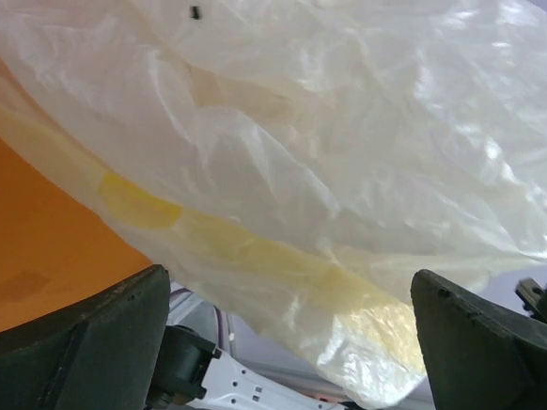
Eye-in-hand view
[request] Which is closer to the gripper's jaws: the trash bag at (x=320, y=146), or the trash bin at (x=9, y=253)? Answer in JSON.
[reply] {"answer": "trash bag"}
